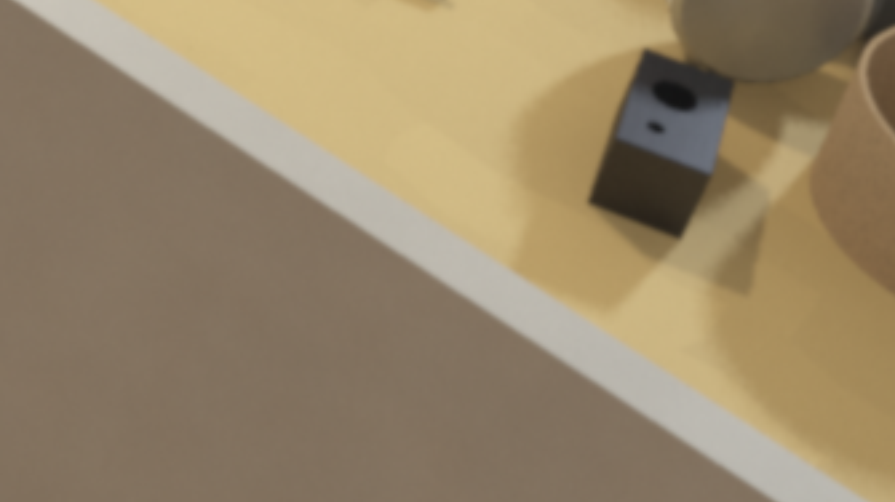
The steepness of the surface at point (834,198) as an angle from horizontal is 88°.
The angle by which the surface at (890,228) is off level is 88°.
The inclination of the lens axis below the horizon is 39°.
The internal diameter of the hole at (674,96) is 0.8 inches.
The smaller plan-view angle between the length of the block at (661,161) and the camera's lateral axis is 76°.
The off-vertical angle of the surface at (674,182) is 0°.
